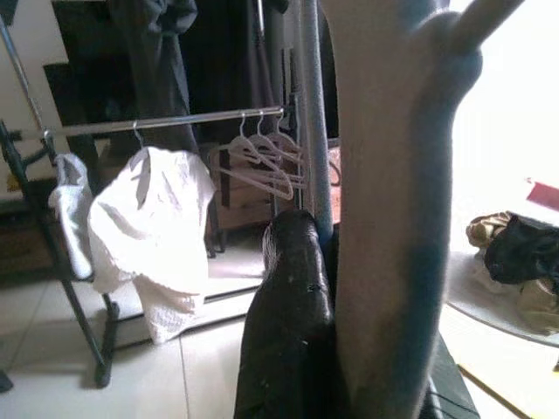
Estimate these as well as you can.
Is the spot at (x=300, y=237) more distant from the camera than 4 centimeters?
Yes.

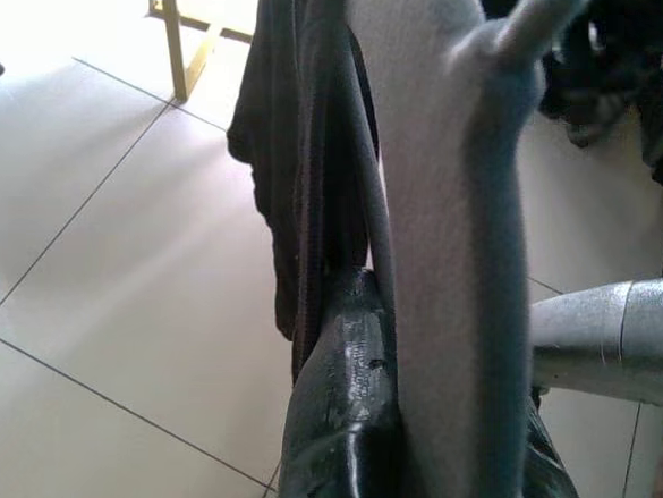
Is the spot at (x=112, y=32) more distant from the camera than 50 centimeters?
Yes.

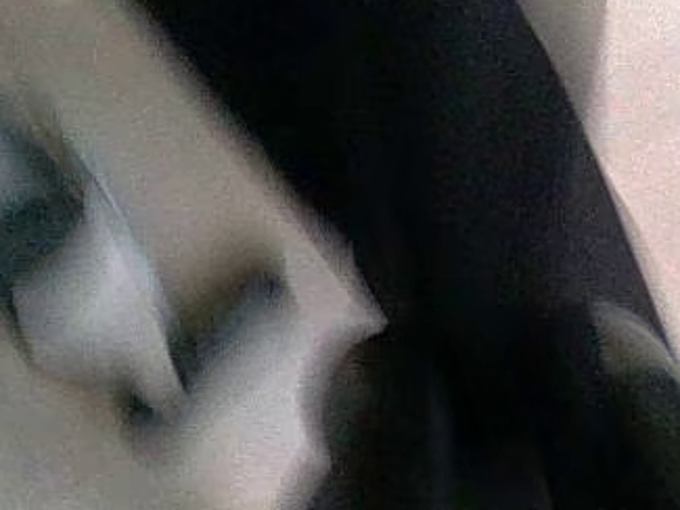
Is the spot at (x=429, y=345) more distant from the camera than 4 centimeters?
Yes.

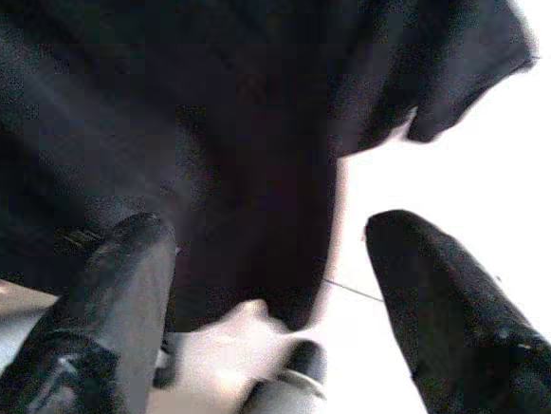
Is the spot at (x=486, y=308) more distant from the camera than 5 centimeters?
Yes.

